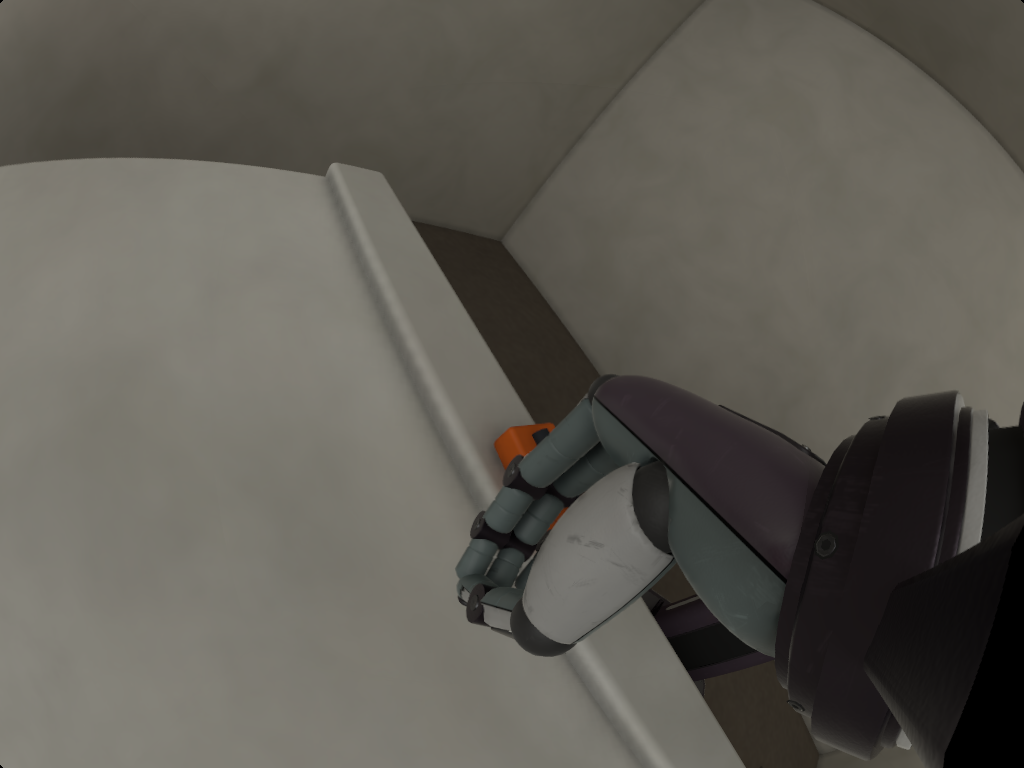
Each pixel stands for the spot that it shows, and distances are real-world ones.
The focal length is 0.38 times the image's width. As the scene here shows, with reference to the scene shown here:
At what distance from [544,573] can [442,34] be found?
1929 millimetres

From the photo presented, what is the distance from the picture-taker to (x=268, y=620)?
0.464ft

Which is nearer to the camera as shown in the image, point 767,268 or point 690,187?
point 767,268

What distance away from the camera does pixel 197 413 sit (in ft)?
0.59

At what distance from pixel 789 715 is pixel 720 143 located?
10.681ft

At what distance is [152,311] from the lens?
187 millimetres

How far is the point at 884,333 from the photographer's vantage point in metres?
1.13

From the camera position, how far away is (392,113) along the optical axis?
1.42m

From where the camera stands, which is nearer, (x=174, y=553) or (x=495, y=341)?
(x=174, y=553)

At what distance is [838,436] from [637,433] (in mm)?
1936

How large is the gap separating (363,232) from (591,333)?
1.95 meters

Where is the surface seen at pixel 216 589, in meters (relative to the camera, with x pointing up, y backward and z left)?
(-0.103, -0.133, 0.149)

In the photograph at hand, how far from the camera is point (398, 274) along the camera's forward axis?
0.35 meters

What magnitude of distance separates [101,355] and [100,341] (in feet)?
0.04

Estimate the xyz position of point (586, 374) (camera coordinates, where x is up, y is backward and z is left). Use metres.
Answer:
(0.052, -2.095, -0.411)

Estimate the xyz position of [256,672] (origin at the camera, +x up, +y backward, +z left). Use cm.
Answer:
(-14.0, -12.0, 12.4)

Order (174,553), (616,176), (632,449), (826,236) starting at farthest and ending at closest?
(616,176) → (826,236) → (174,553) → (632,449)

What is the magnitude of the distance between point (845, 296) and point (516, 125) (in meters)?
1.90

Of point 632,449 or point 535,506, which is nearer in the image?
point 632,449

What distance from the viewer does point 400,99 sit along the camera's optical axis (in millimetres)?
1374

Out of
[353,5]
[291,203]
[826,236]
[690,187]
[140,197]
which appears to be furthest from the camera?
[690,187]

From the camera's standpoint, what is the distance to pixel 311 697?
0.417 feet

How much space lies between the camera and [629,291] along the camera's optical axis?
6.610ft
